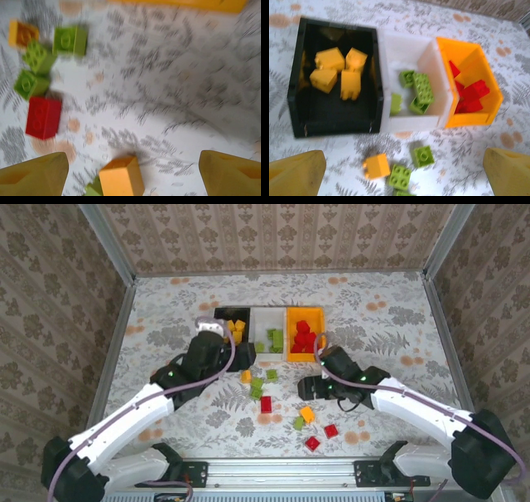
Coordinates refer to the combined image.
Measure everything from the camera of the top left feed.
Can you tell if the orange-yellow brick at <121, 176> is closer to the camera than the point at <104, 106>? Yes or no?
Yes
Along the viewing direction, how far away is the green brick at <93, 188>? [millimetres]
Depth: 162 mm.
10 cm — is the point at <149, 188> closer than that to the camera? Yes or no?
No
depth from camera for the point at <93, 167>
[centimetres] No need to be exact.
Roughly 19 cm from the viewpoint.
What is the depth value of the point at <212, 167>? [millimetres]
The camera is 80 mm from the point at <212, 167>.
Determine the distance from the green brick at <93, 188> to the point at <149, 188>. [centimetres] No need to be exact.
I get 6 cm.
